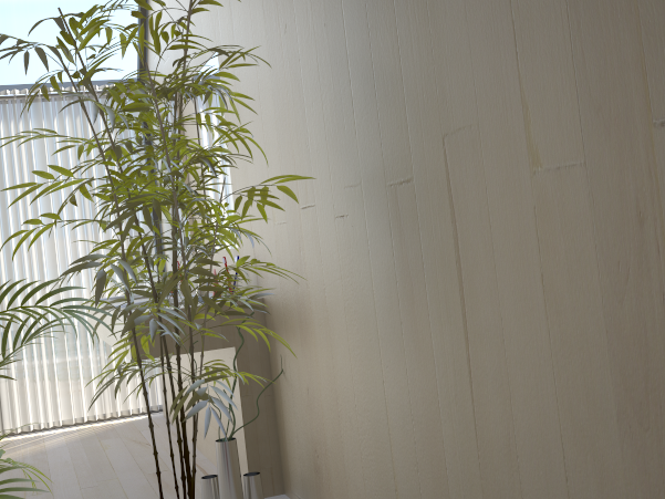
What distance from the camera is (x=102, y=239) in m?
6.16

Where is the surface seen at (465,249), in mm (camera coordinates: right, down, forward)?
(284, 0, 2092)

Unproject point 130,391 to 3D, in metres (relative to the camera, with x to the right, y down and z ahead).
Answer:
(-1.27, 0.89, 6.20)

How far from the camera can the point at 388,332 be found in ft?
8.49

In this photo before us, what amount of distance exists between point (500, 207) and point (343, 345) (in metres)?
1.15

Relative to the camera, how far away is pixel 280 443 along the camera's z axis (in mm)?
3865

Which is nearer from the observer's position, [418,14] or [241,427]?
[418,14]

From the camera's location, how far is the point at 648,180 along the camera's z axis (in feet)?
4.79

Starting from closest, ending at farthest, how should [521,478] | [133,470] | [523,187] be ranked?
[523,187], [521,478], [133,470]

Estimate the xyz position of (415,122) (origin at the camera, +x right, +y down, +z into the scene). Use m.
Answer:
(0.19, -0.30, 2.27)

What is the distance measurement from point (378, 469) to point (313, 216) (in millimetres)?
822

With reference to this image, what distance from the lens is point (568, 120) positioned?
5.42 ft

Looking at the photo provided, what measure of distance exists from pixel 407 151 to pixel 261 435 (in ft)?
6.13

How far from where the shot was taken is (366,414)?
283 cm

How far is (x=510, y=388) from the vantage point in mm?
1965

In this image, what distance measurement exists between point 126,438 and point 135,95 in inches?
138

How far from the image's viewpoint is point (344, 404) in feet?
9.91

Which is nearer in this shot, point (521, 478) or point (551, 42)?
point (551, 42)

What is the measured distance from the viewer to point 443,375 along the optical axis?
2279 mm

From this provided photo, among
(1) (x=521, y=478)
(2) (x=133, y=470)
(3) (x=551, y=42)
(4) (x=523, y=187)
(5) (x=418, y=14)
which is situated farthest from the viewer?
(2) (x=133, y=470)

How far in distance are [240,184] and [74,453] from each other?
6.77ft

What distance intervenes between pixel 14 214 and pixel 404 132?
13.8ft

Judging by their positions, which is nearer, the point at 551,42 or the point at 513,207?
the point at 551,42
